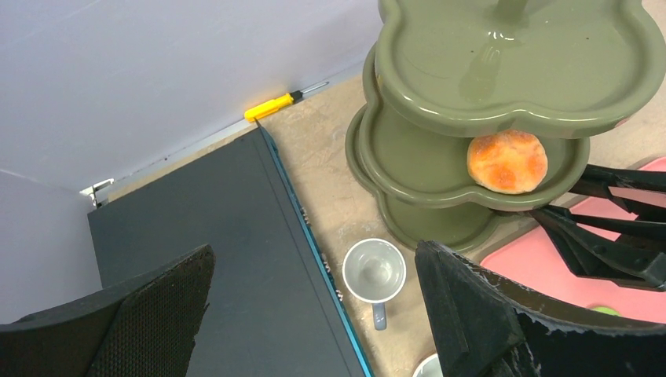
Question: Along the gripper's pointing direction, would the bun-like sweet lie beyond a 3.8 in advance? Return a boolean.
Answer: True

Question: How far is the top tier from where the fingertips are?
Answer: 7.9 in

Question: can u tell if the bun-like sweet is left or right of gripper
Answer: Right

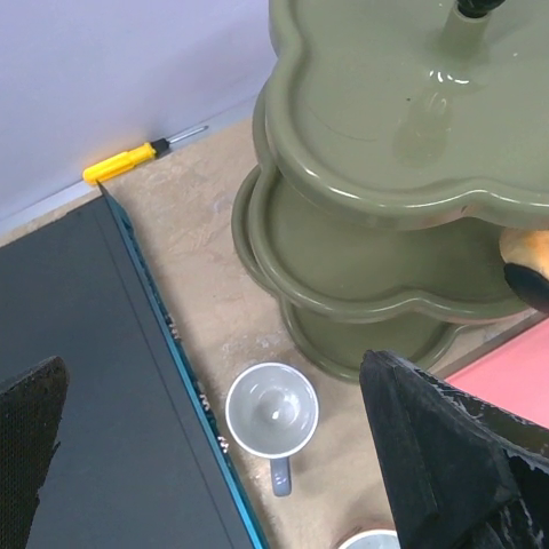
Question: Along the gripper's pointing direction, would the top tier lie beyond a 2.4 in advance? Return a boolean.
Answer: True

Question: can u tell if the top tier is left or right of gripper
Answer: Right

